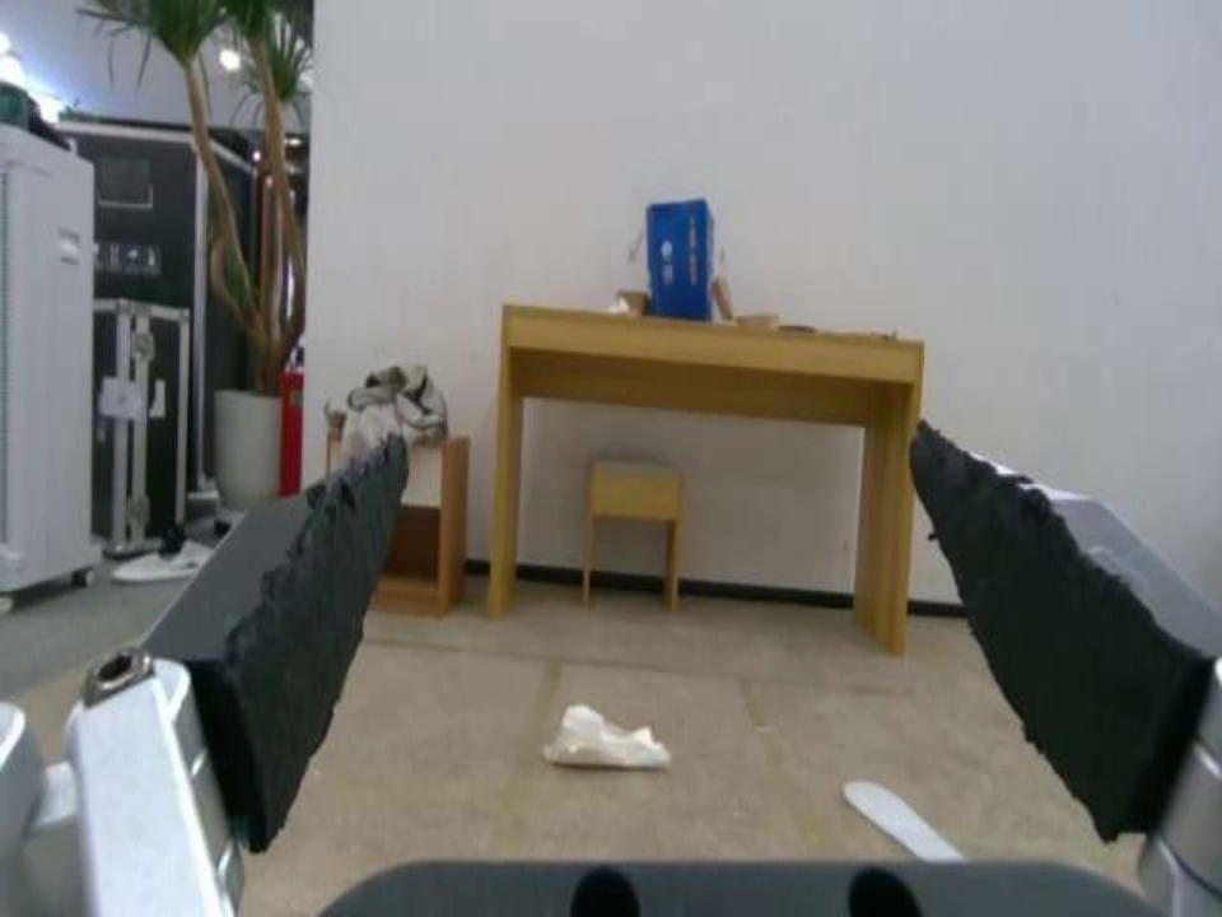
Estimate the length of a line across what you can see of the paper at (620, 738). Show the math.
Physical span ≈ 21.3 cm
Edges: (556, 734), (658, 741)
Apparent span = √((658 - 556)² + (741 - 734)²) = 102 px
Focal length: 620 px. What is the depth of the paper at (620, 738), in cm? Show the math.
Depth = focal length × physical span / apparent span = 620 × 21.3 / 102 = 129.5 cm
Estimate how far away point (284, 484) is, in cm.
266.9
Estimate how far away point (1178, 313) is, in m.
2.384
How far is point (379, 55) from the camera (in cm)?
244.3
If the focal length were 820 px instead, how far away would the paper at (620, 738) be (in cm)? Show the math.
Depth = focal length × physical span / apparent span = 820 × 21.3 / 102 = 171.2 cm
